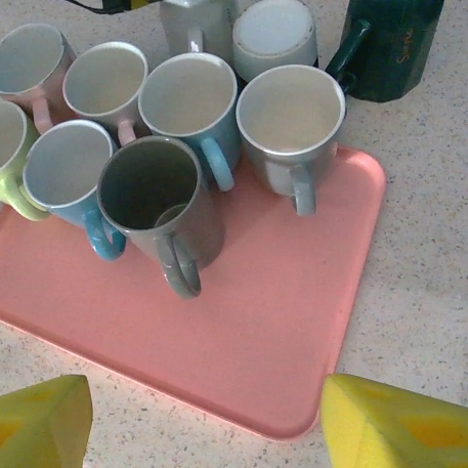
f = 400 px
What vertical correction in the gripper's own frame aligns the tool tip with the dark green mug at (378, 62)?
up by 6.2 cm
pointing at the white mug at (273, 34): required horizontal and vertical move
right by 5.9 cm, then up by 8.3 cm
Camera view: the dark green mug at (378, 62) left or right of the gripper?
right
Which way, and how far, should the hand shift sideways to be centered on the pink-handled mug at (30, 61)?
left by 16.8 cm
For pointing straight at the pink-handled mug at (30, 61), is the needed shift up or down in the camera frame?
up
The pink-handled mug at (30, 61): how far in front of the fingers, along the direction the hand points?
35.8 cm
